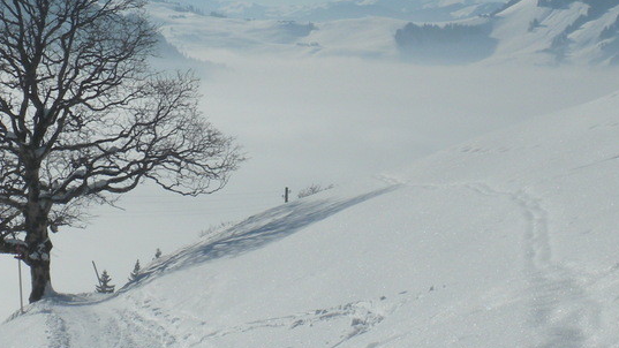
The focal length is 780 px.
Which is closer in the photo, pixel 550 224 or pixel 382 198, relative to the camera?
pixel 550 224

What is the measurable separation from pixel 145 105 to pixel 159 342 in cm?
1288

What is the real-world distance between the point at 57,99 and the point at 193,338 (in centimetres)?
1279

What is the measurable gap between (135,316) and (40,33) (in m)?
10.3

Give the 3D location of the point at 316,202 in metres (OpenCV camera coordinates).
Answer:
(0.17, 0.89, 25.34)

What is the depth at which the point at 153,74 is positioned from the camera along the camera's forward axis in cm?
2741

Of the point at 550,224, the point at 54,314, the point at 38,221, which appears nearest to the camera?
the point at 550,224

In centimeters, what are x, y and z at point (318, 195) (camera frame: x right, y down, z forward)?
(26, 72, 2711)

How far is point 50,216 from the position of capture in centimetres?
2590

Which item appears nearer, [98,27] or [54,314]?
[54,314]

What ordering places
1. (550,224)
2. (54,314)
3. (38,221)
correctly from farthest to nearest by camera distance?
(38,221), (54,314), (550,224)

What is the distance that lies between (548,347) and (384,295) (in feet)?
16.3

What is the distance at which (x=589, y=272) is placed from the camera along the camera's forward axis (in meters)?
9.84

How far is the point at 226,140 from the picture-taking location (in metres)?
26.7

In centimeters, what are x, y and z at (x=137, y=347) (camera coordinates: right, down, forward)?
(-329, 330, 1478)

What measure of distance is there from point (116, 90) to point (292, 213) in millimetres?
7130

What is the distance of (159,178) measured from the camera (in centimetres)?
2645

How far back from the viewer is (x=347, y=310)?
12.4 metres

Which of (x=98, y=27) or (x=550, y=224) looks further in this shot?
(x=98, y=27)

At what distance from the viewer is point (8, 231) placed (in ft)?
78.1

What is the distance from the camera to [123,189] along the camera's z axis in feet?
83.5

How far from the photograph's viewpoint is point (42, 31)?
2328 centimetres

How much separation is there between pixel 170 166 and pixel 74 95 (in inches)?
157
